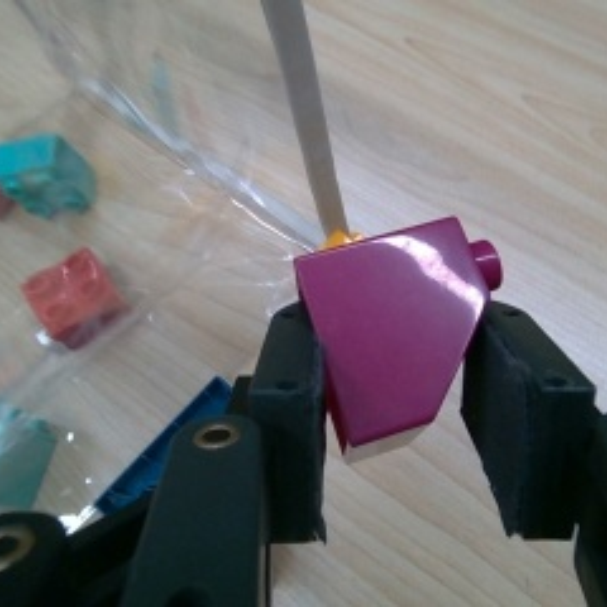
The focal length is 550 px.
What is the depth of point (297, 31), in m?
0.141
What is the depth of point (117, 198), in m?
0.274
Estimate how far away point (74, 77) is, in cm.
31.5
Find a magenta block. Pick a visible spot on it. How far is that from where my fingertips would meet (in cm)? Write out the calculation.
Where the fingertips would meet: at (391, 336), depth ≈ 11.2 cm
Magenta block: at (395, 289), depth ≈ 9.5 cm
Ahead = object depth - fingertip depth = 9.5 - 11.2 = -1.7 cm
Right of the fingertips ≈ -0.1 cm
Down from the fingertips ≈ -0.9 cm
Total distance = √(ahead² + right² + down²) = √((-1.7)² + (-0.1)² + (-0.9)²) = 1.9 cm
